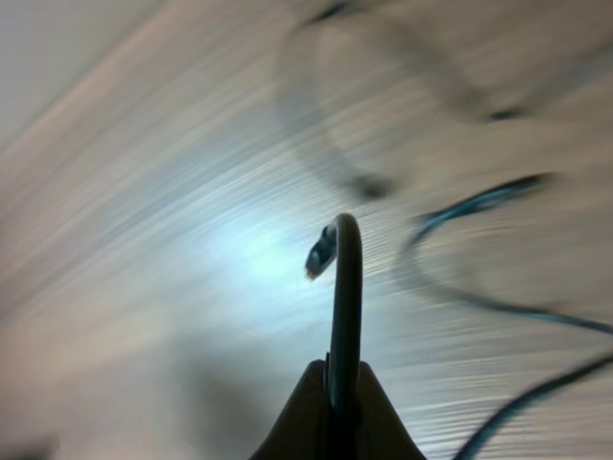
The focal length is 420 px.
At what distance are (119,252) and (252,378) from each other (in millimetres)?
249

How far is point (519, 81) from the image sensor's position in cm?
29.8

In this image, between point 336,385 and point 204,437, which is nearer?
point 336,385

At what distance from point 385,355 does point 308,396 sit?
0.302 m

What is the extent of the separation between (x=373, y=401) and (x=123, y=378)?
55.5 centimetres

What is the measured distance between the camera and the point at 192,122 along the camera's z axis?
47.9cm

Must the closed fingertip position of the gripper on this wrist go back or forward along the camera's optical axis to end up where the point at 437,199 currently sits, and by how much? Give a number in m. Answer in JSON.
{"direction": "forward", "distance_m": 0.237}

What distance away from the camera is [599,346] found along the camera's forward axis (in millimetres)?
271

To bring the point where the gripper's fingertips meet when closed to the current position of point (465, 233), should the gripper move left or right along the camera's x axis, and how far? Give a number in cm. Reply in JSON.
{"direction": "right", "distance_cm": 11.9}

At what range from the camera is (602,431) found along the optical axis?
27.1 centimetres

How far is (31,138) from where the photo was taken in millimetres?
657

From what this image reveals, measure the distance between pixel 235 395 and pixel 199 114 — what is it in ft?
1.013

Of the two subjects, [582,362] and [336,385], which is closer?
[336,385]

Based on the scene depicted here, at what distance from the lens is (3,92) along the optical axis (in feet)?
1.908

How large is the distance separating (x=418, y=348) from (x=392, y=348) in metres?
0.023

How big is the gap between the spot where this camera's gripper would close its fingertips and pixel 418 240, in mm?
262

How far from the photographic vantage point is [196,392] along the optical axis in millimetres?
477

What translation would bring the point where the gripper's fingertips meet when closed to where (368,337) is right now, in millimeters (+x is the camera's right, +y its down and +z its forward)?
(48, 61, 270)

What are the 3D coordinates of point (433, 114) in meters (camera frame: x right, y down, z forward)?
(0.105, -0.095, 0.333)

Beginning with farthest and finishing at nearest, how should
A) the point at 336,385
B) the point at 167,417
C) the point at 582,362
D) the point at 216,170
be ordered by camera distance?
the point at 167,417 > the point at 216,170 > the point at 582,362 > the point at 336,385

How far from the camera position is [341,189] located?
0.379 metres

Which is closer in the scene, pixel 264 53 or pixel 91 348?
pixel 264 53

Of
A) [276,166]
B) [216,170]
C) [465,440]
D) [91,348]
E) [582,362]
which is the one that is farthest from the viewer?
[91,348]

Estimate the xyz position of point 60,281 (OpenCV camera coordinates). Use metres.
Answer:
(-0.348, 0.074, 0.617)

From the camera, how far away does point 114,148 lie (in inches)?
21.75

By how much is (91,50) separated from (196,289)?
0.341 meters

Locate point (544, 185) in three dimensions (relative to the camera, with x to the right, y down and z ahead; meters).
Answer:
(0.175, -0.032, 0.289)
